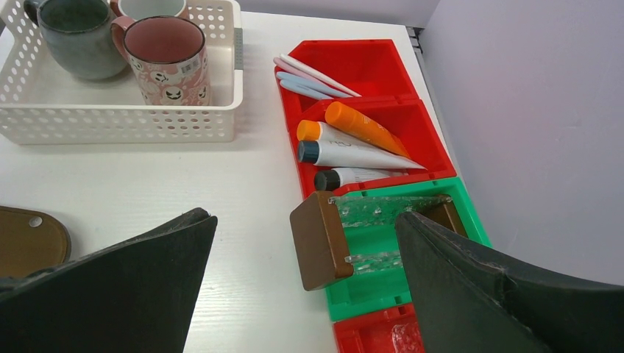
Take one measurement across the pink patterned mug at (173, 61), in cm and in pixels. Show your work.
Physical size ≈ 8.4 cm
Opposite edges: (126, 61), (207, 61)
Size in pixels = 207 − 126 = 81 px
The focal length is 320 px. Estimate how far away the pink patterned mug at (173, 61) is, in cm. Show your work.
Distance from the camera = focal length × physical size / size in pixels = 320 × 8.4 / 81 = 33.2 cm
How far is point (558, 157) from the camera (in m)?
0.38
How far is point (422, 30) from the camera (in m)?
0.67
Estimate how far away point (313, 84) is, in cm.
45.5
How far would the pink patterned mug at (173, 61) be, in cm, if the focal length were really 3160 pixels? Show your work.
Distance from the camera = focal length × physical size / size in pixels = 3160 × 8.4 / 81 = 327.7 cm
